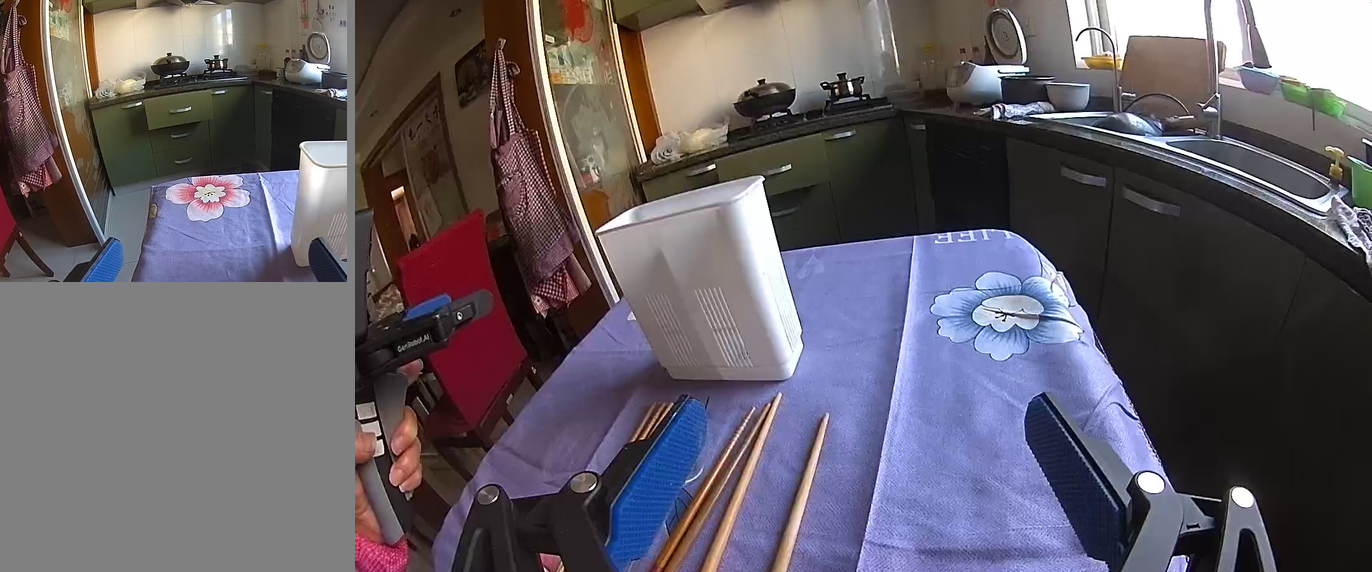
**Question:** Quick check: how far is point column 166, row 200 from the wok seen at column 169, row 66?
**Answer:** 1.47 m

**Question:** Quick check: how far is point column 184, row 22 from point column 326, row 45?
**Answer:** 1.31 m

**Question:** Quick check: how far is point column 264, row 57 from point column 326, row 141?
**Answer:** 2.24 m

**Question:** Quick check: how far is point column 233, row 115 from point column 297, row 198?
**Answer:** 1.56 m

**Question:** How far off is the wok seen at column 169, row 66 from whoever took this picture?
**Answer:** 1.73 m

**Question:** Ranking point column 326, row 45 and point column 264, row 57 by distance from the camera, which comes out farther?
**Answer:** point column 264, row 57

